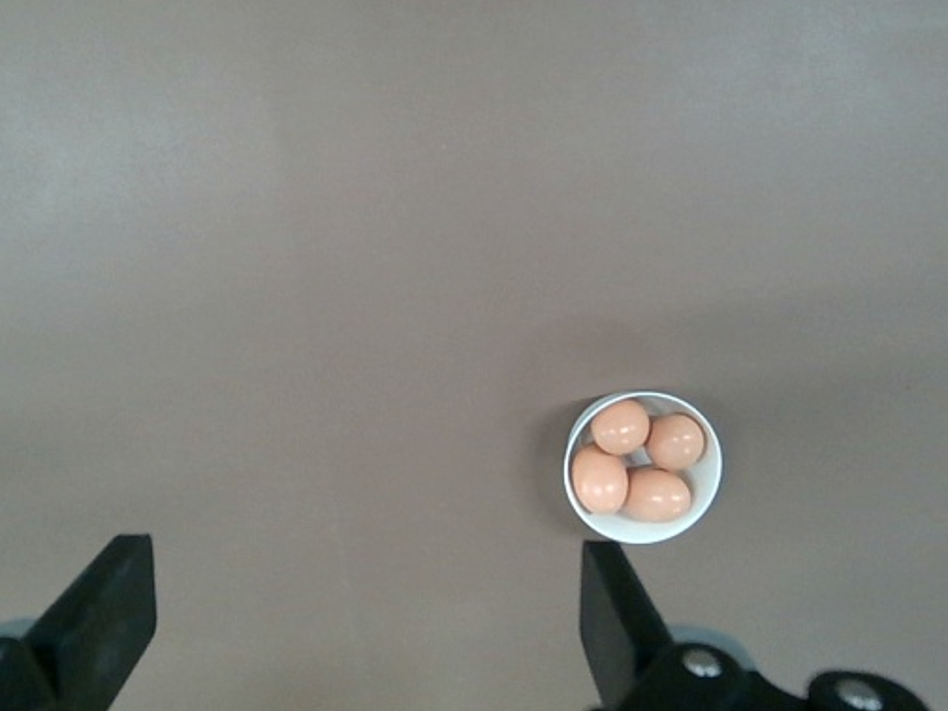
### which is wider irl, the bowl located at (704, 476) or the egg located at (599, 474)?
The bowl

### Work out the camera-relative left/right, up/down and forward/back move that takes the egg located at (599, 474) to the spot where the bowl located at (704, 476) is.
Right: 3.3 inches, down: 0.2 inches, forward: 0.4 inches

